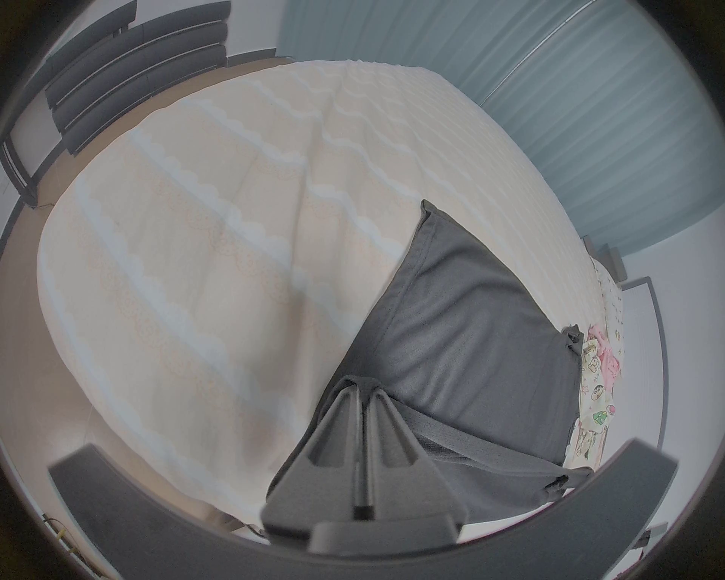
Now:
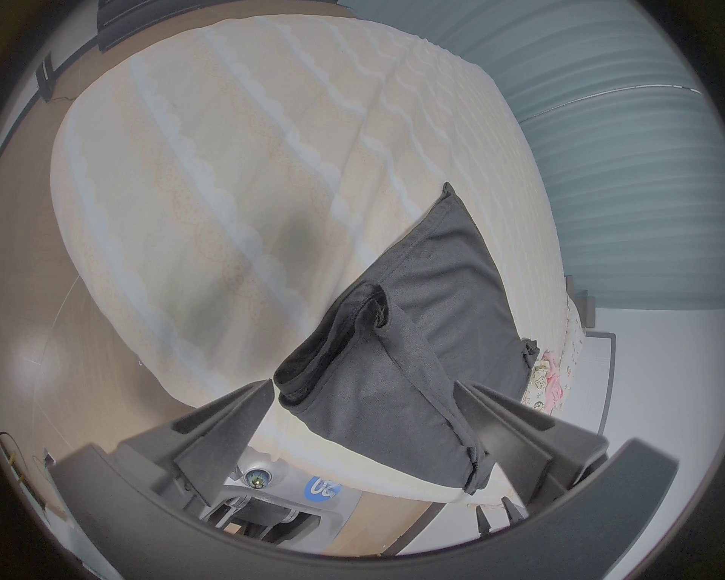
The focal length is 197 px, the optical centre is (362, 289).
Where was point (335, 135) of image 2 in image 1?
[278, 199]
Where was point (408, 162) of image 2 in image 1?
[372, 195]
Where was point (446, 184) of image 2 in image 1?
[423, 202]
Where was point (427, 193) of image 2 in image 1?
[404, 221]
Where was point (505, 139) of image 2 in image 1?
[472, 128]
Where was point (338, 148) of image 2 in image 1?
[284, 213]
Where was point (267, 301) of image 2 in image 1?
[248, 408]
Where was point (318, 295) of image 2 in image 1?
[301, 388]
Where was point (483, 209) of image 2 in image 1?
[475, 211]
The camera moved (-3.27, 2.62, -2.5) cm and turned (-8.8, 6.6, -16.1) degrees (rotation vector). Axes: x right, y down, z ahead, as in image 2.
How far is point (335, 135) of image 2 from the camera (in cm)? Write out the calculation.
Match in image 1: (278, 199)
Lens distortion: too large to triangulate
Depth by eye ≈ 14.4 cm
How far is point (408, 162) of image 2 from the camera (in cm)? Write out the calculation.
Match in image 1: (372, 195)
Lens distortion: too large to triangulate
Depth by eye ≈ 19.3 cm
